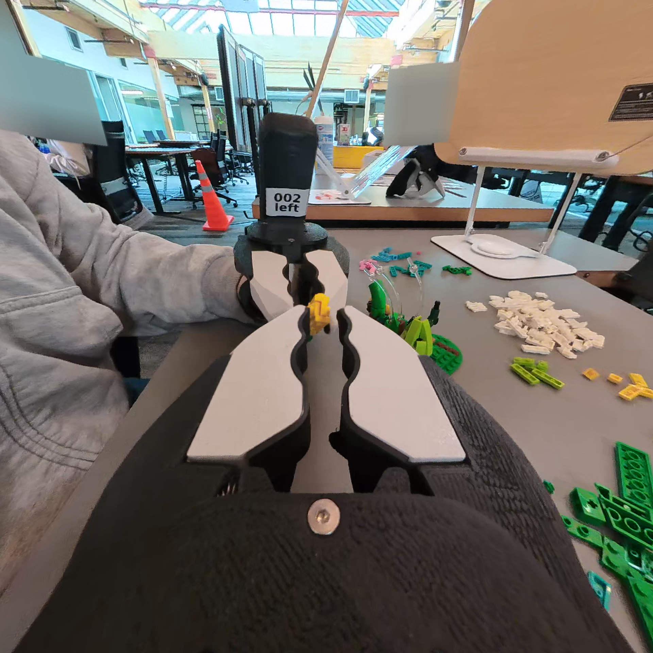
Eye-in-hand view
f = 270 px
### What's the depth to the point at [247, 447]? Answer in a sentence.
The point at [247, 447] sits about 6.6 cm away.

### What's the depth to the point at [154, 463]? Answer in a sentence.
The point at [154, 463] sits about 6.2 cm away.

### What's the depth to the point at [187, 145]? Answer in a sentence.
The point at [187, 145] sits about 413.7 cm away.

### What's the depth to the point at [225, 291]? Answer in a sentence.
The point at [225, 291] sits about 30.8 cm away.

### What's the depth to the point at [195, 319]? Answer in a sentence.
The point at [195, 319] sits about 33.1 cm away.

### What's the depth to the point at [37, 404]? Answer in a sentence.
The point at [37, 404] sits about 21.2 cm away.

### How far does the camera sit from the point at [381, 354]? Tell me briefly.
9.5 cm, roughly.

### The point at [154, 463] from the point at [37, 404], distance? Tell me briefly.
About 23.9 cm.

